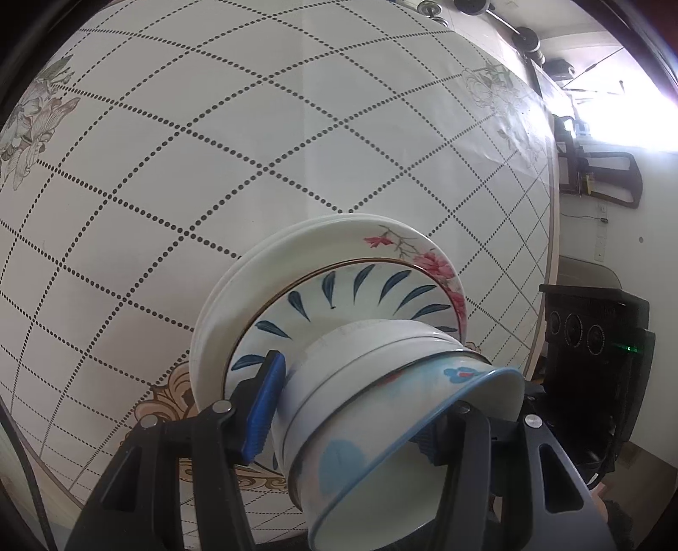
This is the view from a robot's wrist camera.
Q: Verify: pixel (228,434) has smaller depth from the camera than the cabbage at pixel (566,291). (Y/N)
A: Not in this picture.
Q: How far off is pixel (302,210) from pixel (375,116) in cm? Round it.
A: 9
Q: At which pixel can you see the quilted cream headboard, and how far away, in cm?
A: No quilted cream headboard visible.
